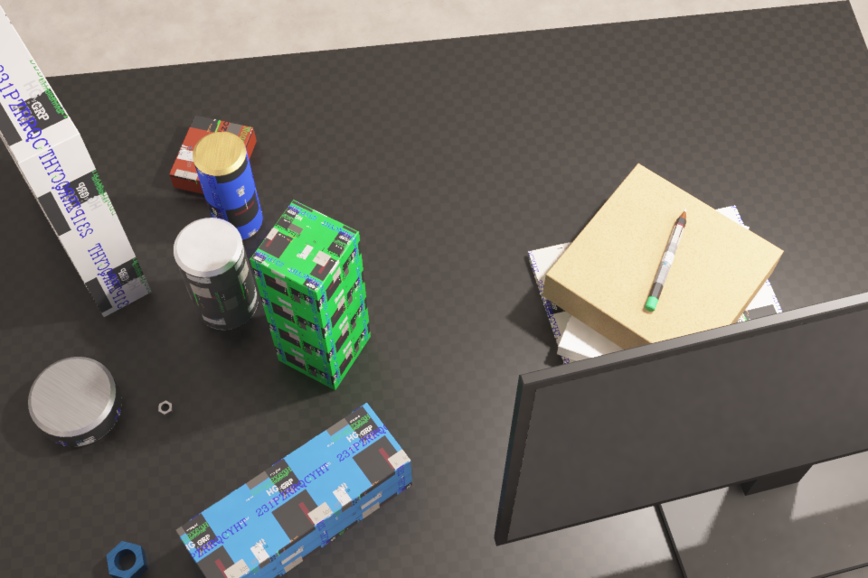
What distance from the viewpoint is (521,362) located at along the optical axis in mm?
1197

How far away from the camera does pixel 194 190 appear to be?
1.29 metres

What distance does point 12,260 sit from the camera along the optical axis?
1254 mm

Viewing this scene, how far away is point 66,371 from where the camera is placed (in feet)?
3.79

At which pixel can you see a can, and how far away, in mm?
(75, 401), 1139 mm

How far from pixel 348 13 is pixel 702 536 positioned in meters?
1.75

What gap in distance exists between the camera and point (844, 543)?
43.22 inches

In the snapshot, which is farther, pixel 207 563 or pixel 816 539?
pixel 816 539

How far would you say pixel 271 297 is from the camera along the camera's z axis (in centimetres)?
106.0

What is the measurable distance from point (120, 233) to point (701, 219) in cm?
57.5

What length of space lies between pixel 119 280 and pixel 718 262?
0.60 meters

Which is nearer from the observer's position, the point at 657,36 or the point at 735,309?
the point at 735,309

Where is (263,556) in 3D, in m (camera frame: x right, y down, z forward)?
(-0.150, 0.236, 1.031)

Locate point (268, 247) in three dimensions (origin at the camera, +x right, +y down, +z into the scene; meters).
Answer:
(-0.144, -0.036, 1.016)

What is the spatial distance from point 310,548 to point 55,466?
27.1 centimetres

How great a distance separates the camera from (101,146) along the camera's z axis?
1323mm

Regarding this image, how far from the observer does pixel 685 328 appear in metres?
1.13

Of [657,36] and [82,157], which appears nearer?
[82,157]
